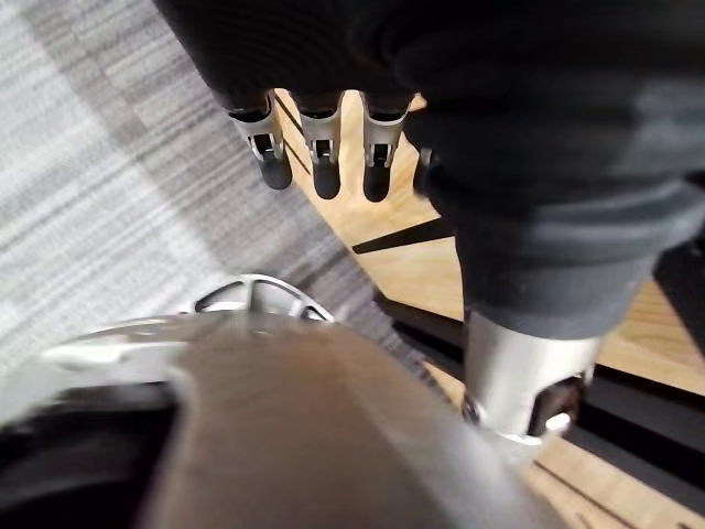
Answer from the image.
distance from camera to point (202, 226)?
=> 662mm
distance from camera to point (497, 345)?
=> 83mm
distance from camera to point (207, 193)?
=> 665mm
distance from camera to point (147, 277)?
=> 641mm
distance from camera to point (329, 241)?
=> 716mm
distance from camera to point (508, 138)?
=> 53mm
